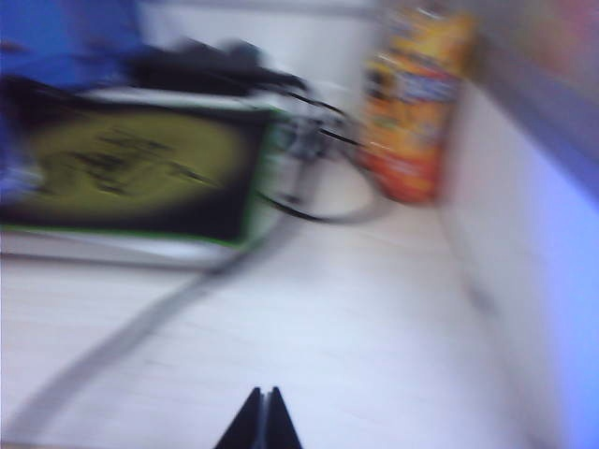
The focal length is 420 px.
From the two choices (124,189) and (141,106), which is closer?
(124,189)

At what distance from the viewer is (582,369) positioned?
213mm

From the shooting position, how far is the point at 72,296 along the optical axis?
31.8 centimetres

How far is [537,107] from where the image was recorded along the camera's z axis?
268 millimetres

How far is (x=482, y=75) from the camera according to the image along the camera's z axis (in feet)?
1.175

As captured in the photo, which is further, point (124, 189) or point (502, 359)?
point (124, 189)

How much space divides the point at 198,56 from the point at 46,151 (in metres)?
0.234

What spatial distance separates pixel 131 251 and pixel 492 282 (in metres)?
0.262

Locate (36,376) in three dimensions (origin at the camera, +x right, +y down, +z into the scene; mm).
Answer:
(-165, 95, 263)

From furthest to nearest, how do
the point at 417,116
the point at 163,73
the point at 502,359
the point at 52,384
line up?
the point at 163,73 > the point at 417,116 > the point at 502,359 > the point at 52,384

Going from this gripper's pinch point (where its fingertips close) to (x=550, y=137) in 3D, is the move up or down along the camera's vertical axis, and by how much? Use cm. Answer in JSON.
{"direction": "up", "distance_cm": 8.7}

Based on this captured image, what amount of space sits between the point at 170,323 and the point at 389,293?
16.6cm

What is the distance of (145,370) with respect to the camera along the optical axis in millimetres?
270

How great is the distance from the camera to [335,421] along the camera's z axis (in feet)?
0.811

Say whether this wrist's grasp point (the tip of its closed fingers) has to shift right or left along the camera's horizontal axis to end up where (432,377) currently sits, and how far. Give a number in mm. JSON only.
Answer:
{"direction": "right", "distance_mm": 91}

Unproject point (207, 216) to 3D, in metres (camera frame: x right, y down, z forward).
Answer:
(-0.069, -0.005, 0.302)

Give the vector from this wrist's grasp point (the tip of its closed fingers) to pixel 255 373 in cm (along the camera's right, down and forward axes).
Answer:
(-2.3, 5.9, 17.5)

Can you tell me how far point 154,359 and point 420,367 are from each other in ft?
0.568

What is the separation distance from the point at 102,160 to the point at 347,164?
10.78 inches

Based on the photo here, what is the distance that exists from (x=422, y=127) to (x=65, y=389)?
348 millimetres

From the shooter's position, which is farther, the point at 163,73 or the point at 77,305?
the point at 163,73

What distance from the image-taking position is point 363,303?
325 millimetres

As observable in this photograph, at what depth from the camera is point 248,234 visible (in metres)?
0.288

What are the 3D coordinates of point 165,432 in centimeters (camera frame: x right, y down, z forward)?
(-7.8, 11.7, 23.8)

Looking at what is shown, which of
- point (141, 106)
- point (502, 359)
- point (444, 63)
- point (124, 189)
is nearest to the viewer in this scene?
point (502, 359)

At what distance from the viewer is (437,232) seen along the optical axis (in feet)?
1.340

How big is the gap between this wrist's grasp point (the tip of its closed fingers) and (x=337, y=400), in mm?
179
